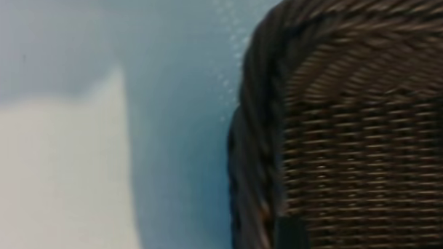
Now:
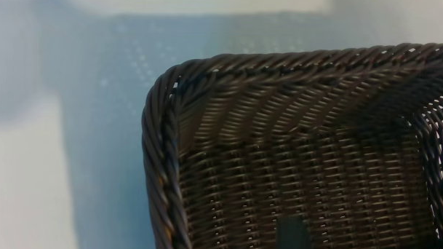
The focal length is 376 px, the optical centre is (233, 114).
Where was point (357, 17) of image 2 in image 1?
out of view
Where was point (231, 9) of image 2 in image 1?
out of view
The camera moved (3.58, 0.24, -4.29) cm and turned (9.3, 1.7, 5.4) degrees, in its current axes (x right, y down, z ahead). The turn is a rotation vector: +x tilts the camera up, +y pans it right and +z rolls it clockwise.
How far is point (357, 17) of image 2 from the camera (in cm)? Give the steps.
Same point in image 1: out of view, so can't triangulate
Depth by eye ≈ 28.1 cm
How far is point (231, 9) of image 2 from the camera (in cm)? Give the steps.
Same point in image 1: out of view, so can't triangulate
Depth by eye ≈ 24.7 cm
